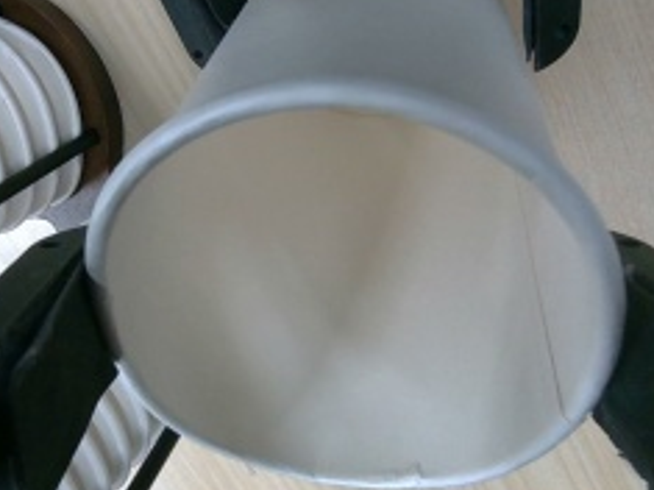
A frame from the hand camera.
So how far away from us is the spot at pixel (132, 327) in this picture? about 8 cm
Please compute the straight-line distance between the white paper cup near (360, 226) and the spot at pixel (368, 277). about 1 cm
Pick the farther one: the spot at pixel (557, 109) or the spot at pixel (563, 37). the spot at pixel (557, 109)
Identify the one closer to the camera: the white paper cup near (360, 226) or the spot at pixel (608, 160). the white paper cup near (360, 226)
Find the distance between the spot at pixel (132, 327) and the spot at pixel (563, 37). about 10 cm
